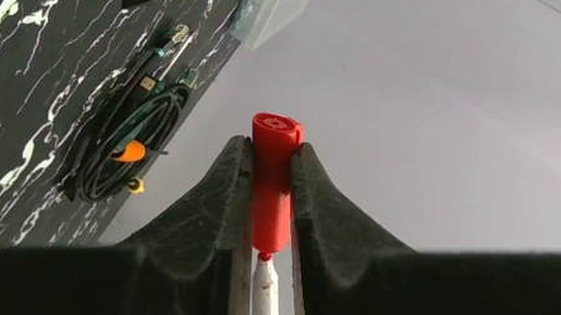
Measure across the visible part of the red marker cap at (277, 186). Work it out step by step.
Actual size ≈ 3.3 cm
Opposite edges: (277, 115), (277, 251)
Size in pixels = 251 − 115 = 136 px
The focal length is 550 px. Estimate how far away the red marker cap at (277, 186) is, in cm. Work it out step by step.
Depth = focal length × actual size ÷ size in pixels = 550 × 3.3 ÷ 136 = 13.3 cm
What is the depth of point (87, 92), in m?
0.473
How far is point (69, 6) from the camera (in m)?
0.370
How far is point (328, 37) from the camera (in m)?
0.904
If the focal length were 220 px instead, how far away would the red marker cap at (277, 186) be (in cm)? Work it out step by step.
Depth = focal length × actual size ÷ size in pixels = 220 × 3.3 ÷ 136 = 5.3 cm
